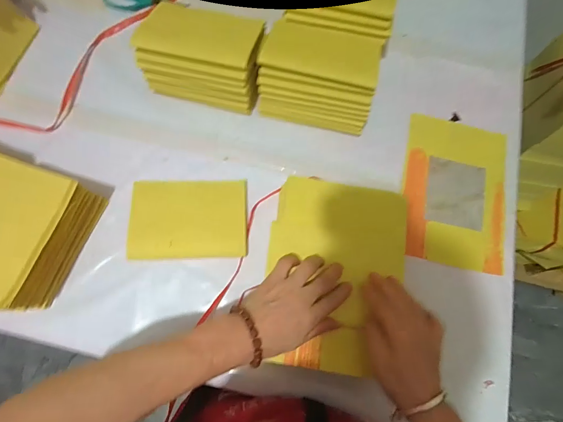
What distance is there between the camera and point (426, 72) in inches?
22.42

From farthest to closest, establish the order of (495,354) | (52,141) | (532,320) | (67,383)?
(532,320) > (52,141) > (495,354) > (67,383)

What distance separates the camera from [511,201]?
20.07 inches

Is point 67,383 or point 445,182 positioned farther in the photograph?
point 445,182

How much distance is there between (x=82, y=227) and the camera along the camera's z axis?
458 mm

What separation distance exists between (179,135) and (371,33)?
32.5cm

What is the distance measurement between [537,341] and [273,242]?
4.749 ft

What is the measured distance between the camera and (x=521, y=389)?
1.294 metres

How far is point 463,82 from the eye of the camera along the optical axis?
1.823 feet

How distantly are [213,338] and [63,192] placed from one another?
0.258 metres

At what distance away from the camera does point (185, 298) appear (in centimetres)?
46.9

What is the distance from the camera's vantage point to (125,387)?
264 mm

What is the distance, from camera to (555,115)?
0.649 m

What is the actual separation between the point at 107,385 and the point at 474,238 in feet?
1.599

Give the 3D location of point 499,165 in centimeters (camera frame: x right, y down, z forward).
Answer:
(33.5, -7.0, 51.6)

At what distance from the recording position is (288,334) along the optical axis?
1.109ft

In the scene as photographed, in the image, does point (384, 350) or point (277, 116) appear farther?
point (277, 116)

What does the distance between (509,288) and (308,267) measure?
0.304 metres

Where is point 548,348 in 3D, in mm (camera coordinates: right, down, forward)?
(1049, 539, 1321)

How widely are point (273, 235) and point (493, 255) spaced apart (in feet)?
1.079

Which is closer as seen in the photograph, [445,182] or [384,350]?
[384,350]

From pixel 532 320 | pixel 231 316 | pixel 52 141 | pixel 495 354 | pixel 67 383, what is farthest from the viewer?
pixel 532 320

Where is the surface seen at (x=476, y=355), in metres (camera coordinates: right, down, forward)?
(0.262, 0.194, 0.452)
